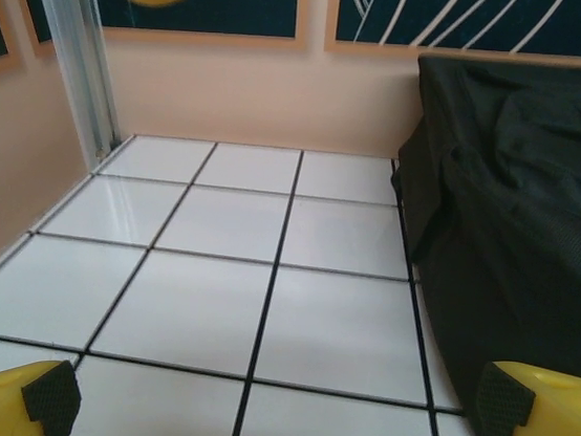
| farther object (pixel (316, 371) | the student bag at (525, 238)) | pixel (316, 371) |
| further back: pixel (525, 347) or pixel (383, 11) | pixel (383, 11) |
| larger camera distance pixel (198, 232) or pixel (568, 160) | pixel (198, 232) |
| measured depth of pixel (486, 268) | 209 millimetres |
